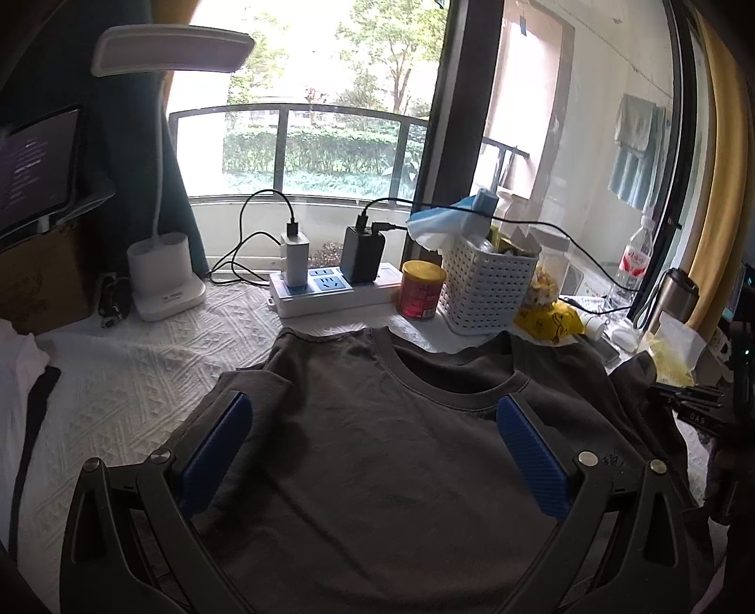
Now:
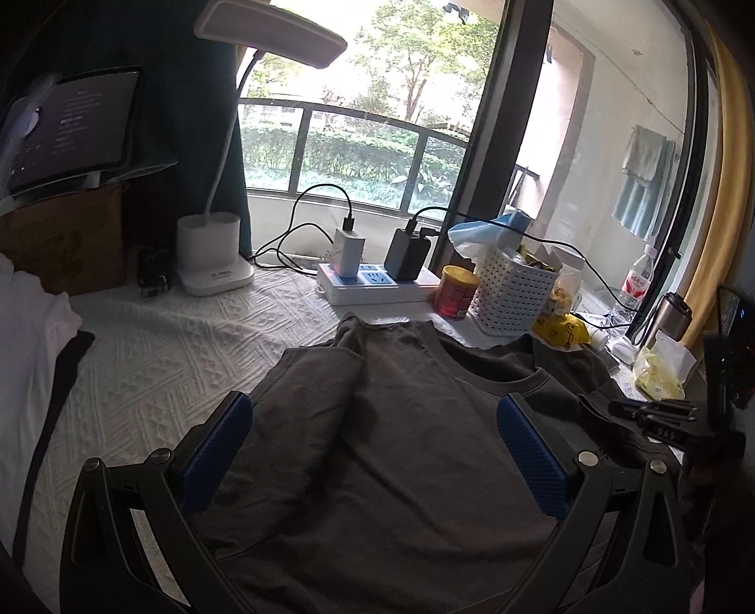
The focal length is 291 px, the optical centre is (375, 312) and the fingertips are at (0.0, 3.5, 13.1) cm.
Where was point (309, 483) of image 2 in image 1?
[219, 519]
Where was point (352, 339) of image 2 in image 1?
[283, 359]
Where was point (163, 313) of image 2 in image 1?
[115, 344]
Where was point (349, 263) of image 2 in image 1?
[296, 271]
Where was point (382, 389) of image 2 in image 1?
[320, 411]
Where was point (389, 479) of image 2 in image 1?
[312, 515]
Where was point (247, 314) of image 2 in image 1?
[193, 337]
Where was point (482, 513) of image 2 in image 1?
[424, 556]
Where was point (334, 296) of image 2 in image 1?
[282, 308]
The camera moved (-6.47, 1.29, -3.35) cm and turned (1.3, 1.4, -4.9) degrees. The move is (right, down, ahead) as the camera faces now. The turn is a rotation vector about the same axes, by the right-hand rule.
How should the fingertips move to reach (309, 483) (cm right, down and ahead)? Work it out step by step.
Same point in image 1: (219, 519)
Lens distortion: too large to triangulate
Depth ≈ 14.8 cm
Right of the camera ≈ -3.9 cm
Down from the camera ≈ 10.2 cm
From the fingertips = (right, down, depth) - fingertips = (-3.9, 10.2, 14.8) - (0.0, 3.5, 13.1) = (-3.9, 6.7, 1.7) cm
Would closing now pinch that exact spot? no
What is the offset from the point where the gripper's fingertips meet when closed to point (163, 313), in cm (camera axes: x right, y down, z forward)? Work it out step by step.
Same point in image 1: (115, 344)
Lens distortion: too large to triangulate
Depth ≈ 23.9 cm
Right of the camera ≈ -21.7 cm
Down from the camera ≈ 0.1 cm
From the fingertips = (right, down, depth) - fingertips = (-21.7, 0.1, 23.9) - (0.0, 3.5, 13.1) = (-21.7, -3.4, 10.8) cm
Would closing now pinch that exact spot? no
